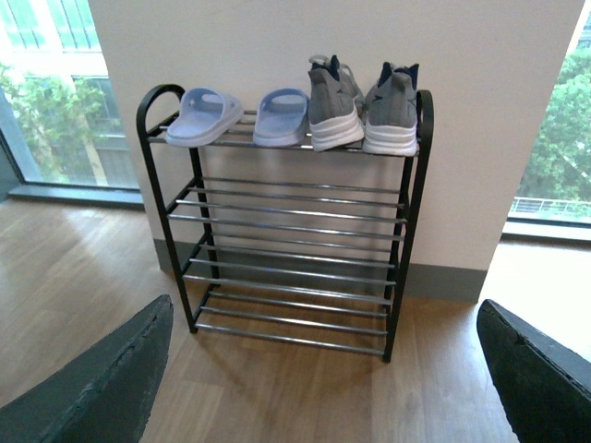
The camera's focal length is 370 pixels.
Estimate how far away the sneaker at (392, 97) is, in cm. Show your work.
Real size: about 12.7 cm
Endpoints: (389, 153), (395, 66)
Size in pixels = sqrt((395 - 389)^2 + (153 - 66)^2) = 87 px
Depth = focal length * real size / size in pixels = 370 * 12.7 / 87 = 54.0 cm
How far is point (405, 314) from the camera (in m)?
0.976
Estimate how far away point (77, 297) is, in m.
1.108
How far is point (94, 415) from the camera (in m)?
0.066
